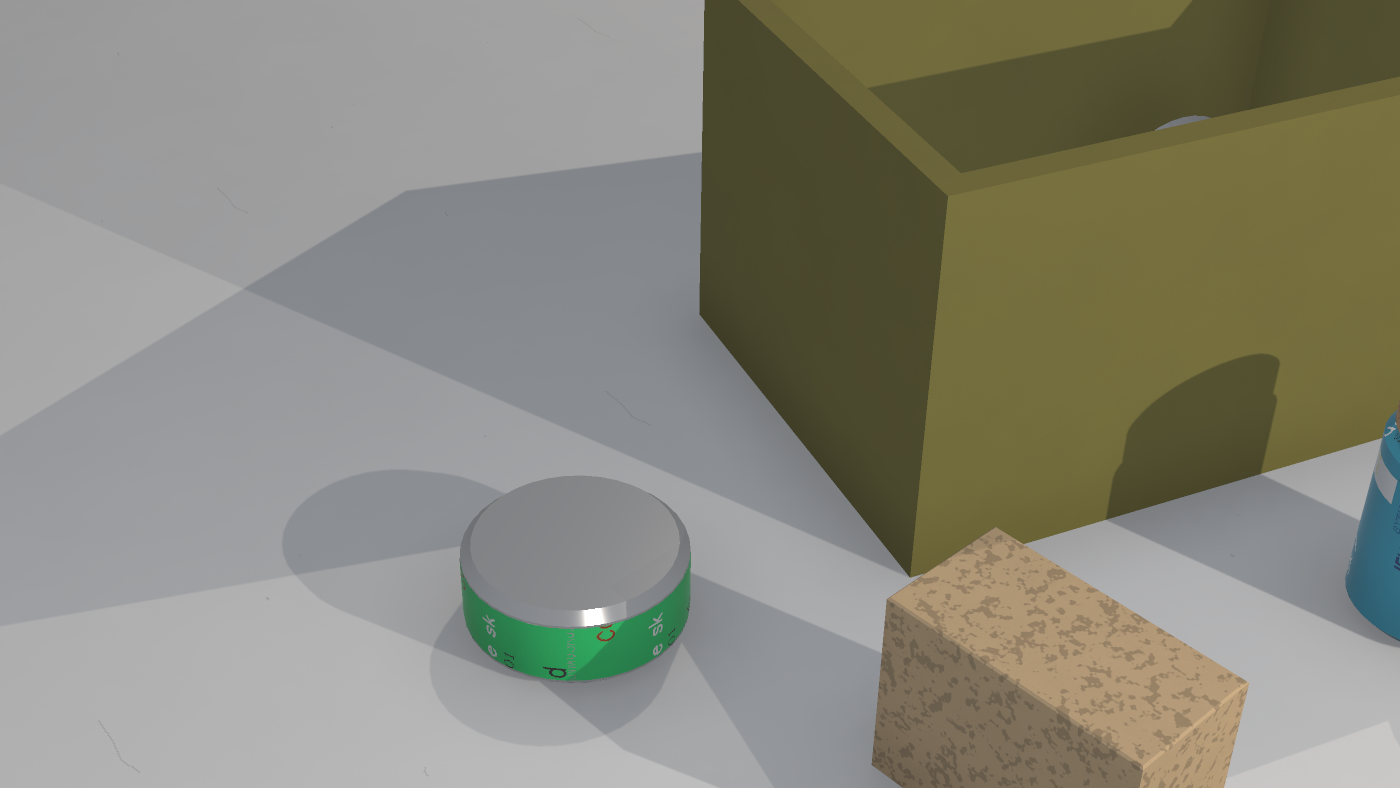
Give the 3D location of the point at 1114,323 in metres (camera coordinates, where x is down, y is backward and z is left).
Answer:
(-0.026, -0.745, -0.154)

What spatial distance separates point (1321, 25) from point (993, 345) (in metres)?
0.30

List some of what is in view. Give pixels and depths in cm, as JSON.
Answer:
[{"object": "box", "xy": [1042, 684], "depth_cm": 61.8}]

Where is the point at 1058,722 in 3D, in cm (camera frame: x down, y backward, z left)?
(10.0, -61.0, -10.9)

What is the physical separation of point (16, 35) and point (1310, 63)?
0.71 metres

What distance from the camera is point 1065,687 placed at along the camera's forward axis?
2.023ft

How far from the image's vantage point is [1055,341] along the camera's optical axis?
0.74 meters

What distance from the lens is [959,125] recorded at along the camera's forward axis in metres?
0.91

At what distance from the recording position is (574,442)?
843 millimetres

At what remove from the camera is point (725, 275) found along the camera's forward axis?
0.88 m

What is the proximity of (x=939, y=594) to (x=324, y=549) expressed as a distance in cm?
26.2

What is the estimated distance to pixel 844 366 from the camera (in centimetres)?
78.7

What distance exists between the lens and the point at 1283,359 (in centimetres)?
79.7

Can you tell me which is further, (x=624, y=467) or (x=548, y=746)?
(x=624, y=467)

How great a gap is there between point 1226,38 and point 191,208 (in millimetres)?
509

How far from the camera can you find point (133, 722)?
707 millimetres

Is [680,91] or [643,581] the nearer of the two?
[643,581]

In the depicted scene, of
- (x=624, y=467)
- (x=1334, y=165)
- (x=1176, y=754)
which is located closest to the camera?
(x=1176, y=754)
